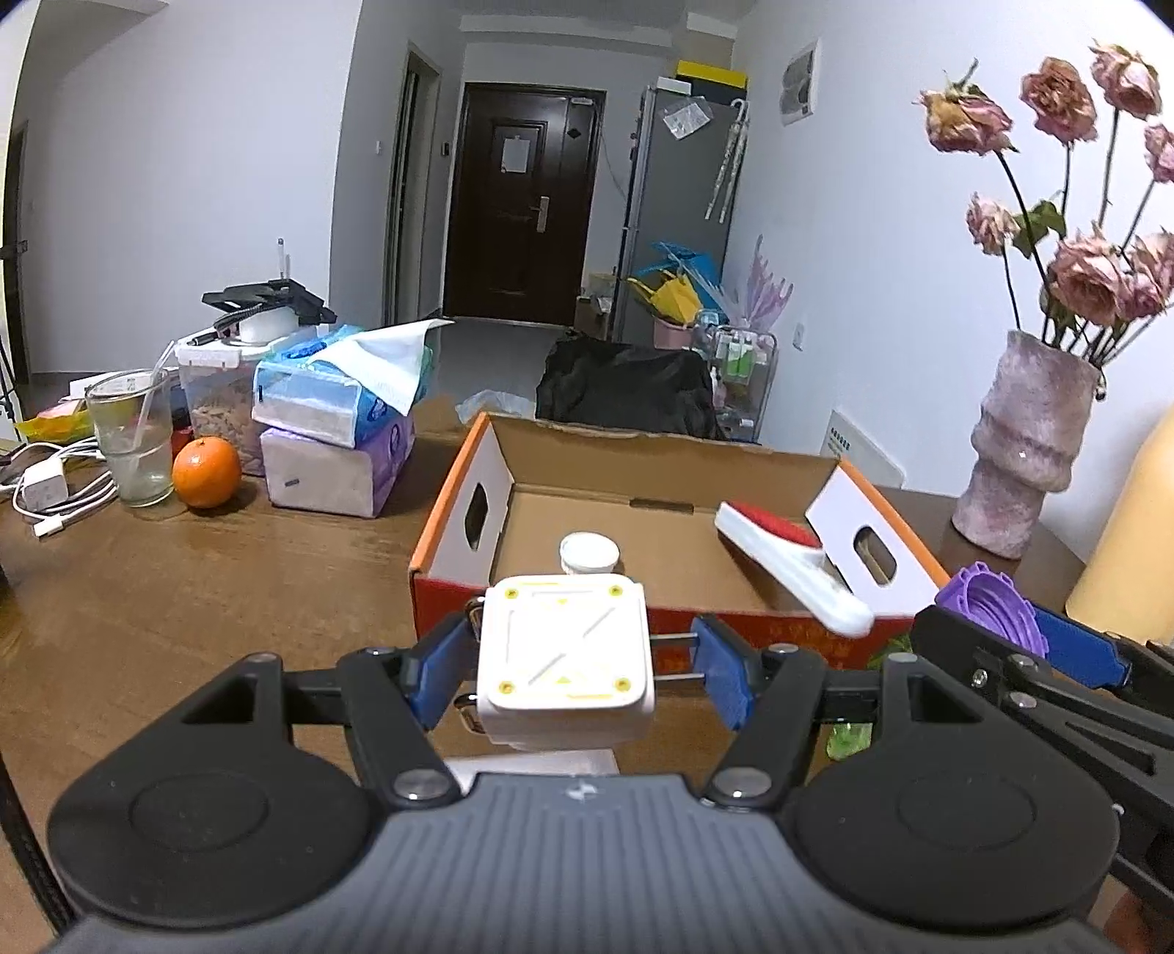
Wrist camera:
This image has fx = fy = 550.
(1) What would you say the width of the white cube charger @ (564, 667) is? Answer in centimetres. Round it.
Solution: 4 cm
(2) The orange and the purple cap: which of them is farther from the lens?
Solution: the orange
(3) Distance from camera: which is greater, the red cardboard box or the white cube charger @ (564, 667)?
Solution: the red cardboard box
